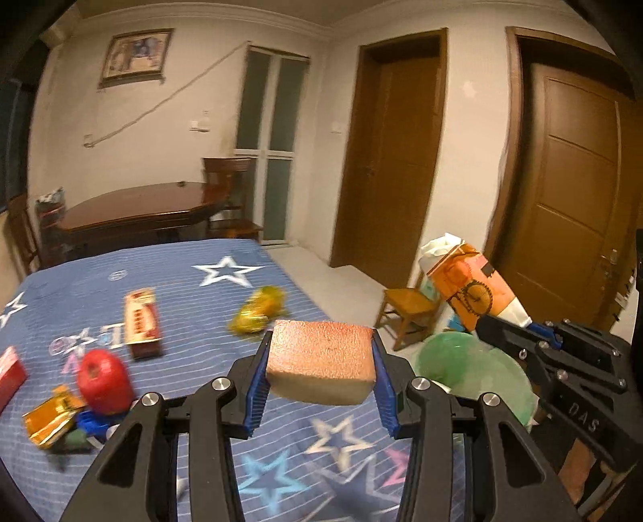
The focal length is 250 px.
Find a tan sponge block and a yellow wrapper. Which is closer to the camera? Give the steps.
Tan sponge block: pixel (322, 364), depth ≈ 9.6 cm
Yellow wrapper: pixel (260, 309), depth ≈ 36.9 cm
Comparison: 9.6 < 36.9
Closer: tan sponge block
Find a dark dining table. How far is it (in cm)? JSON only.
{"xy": [137, 208], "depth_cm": 92.8}
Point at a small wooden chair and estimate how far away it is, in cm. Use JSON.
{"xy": [406, 312], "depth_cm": 128.2}
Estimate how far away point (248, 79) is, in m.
1.69
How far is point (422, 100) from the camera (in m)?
1.40
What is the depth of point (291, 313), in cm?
43.0
